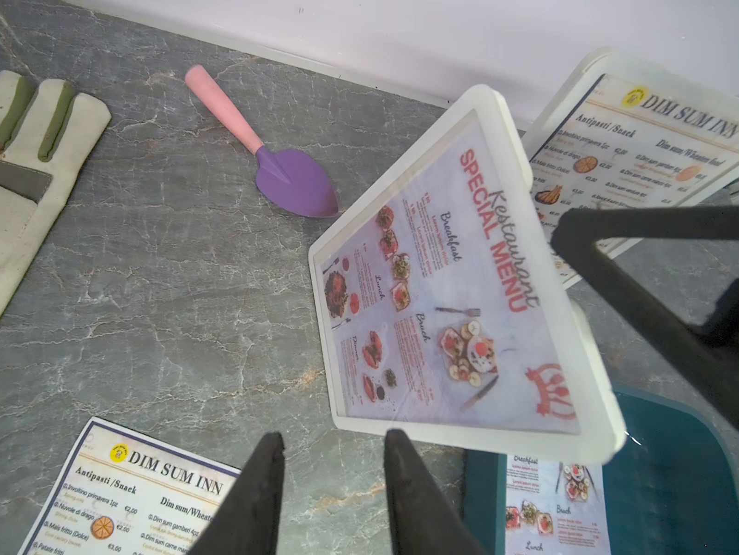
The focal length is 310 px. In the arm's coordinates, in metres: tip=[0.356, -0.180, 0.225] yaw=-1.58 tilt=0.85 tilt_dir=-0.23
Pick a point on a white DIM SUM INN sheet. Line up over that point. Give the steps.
White DIM SUM INN sheet: at (648, 144)
Spot straight below the gripper: (274, 413)
Error right in the image ≈ 0.248 m
Error up in the image ≈ 0.174 m
Image right, in the arm's axes = (cos(yaw), sin(yaw)) = (cos(-1.58), sin(-1.58)) = (-0.009, -1.000)
Image up, in the arm's axes = (-sin(yaw), cos(yaw)) = (1.000, -0.009)
Move = error right × image right + error up × image up = 0.248 × (-0.009, -1.000) + 0.174 × (1.000, -0.009) = (0.172, -0.250) m
New position = tip + move = (0.356, -0.180) + (0.172, -0.250) = (0.528, -0.430) m
Length of the move = √(0.172² + (-0.250)²) = 0.303 m
Lined up before moving (within 0.02 m)? 0.303 ≥ 0.02, so no
